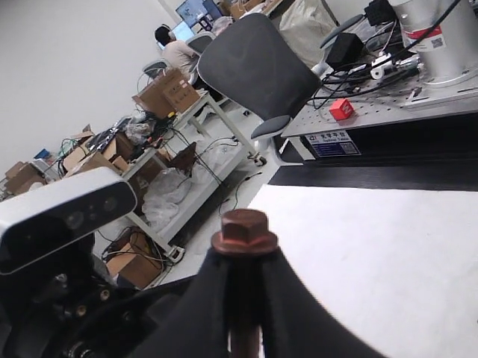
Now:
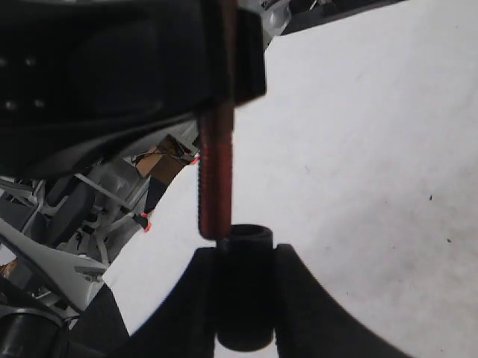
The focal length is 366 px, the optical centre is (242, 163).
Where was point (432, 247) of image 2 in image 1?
out of view
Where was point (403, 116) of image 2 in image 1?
[363, 313]
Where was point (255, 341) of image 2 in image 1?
moved
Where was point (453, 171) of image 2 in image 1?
out of view
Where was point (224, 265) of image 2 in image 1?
on the gripper
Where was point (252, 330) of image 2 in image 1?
moved
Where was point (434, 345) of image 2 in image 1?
out of view
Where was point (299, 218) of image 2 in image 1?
out of view
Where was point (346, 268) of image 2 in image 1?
out of view
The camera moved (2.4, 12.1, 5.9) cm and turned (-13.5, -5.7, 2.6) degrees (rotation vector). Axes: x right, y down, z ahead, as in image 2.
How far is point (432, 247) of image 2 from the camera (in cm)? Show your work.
Same point in image 1: out of view, so can't triangulate
Depth ≈ 30.0 cm
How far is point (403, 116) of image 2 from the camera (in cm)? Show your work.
Same point in image 1: (363, 313)
Lens distortion: small
With the camera's turn undone = (363, 313) rotated by (13.5, 5.7, -2.6) degrees = (400, 217)
Disparity in y = 217 - 116 = 101 px
Pixels from centre = 217 - 163 = 54 px
Depth = (focal length · move down - pixels from centre · move ahead) / disparity = (366 · 12.1 - 54 · 5.9) / 101 = (4428.6 - 318.6) / 101 = 4110 / 101 = 40.7 cm
